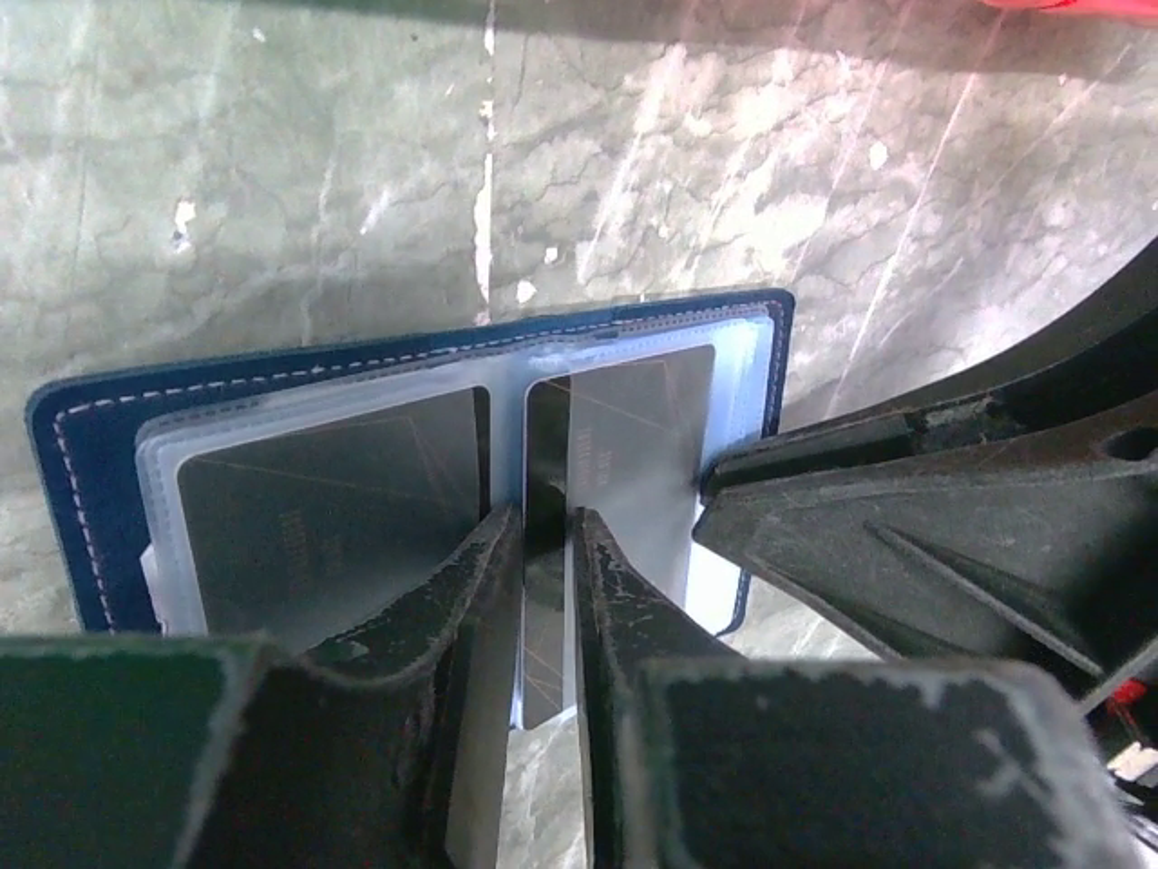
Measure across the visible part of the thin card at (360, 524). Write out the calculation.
Actual size: about 5.3 cm
Edges: (196, 565), (488, 493)
Size in the image = sqrt((488 - 196)^2 + (565 - 493)^2) = 301 px
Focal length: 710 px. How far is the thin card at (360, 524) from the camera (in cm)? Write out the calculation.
Distance = focal length * actual size / size in the image = 710 * 5.3 / 301 = 12.5 cm
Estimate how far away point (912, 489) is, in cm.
13.6
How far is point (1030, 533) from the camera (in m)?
0.134
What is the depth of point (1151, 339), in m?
0.142
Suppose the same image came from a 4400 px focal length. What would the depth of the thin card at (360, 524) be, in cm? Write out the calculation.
Distance = focal length * actual size / size in the image = 4400 * 5.3 / 301 = 77.5 cm
